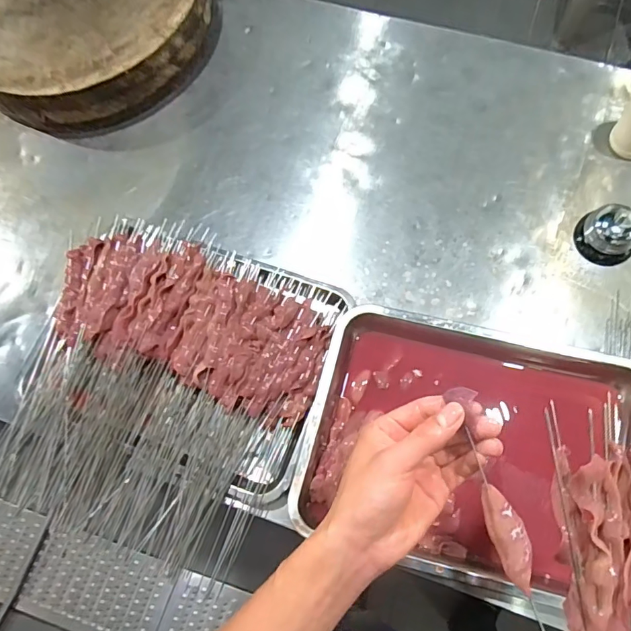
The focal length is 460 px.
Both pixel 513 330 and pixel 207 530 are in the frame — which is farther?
pixel 513 330

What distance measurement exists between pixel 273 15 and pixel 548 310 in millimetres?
659

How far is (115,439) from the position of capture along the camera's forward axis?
0.58m

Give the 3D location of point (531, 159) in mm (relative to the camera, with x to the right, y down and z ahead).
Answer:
(319, -221, 671)

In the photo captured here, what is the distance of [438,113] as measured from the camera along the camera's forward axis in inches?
28.47

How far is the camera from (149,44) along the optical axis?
759 mm

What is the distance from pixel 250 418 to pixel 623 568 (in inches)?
16.06

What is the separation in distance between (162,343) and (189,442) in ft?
0.41

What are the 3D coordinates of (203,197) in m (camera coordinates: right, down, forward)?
(-0.156, -0.165, 0.735)

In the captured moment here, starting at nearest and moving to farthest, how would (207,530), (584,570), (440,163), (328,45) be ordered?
(584,570) → (207,530) → (440,163) → (328,45)

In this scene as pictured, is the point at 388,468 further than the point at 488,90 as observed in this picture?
No

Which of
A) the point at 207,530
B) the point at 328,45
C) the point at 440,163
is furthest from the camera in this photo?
the point at 328,45

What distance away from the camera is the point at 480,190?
0.67 meters

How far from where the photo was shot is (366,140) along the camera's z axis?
727 mm

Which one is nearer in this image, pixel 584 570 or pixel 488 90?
pixel 584 570

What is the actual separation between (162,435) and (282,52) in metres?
0.63

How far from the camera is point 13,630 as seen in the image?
4.232ft

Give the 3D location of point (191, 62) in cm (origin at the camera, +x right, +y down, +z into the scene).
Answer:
(-18.4, -38.4, 80.7)

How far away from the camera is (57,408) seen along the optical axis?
605 millimetres

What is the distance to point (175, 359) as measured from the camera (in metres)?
0.58

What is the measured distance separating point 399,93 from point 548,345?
451 mm

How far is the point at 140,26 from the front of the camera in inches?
30.32

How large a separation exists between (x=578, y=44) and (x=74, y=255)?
6.028 ft
